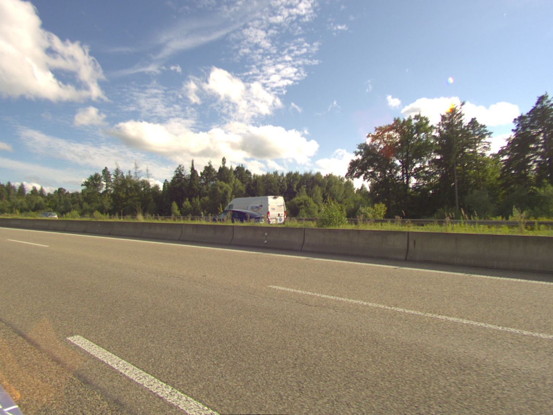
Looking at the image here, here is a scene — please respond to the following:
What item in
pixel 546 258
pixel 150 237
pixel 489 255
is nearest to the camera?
pixel 546 258

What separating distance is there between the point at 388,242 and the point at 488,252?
2.44 m

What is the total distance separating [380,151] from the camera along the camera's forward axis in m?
71.3

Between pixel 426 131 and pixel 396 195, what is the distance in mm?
12951

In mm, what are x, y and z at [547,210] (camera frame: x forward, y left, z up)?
(44869, -33547, -404)

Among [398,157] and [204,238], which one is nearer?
[204,238]

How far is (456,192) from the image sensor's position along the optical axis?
63651mm

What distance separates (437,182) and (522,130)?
16300mm

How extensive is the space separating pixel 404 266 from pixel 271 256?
3.85 m

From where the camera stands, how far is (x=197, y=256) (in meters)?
10.9

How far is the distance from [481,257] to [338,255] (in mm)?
3837

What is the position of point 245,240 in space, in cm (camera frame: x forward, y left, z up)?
(1370, 126, -129)

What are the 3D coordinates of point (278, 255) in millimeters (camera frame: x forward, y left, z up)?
(11096, -44, -1508)

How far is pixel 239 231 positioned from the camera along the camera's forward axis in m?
14.0

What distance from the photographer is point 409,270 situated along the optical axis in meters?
8.27

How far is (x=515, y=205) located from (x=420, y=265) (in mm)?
52841

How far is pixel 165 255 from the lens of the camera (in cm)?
1124

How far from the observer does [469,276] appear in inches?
301

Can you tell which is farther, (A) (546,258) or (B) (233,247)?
(B) (233,247)

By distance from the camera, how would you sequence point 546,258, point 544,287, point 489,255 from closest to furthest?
point 544,287
point 546,258
point 489,255

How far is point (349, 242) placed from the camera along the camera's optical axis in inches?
435

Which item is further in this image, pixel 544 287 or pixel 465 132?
pixel 465 132

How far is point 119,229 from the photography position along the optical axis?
65.7 ft
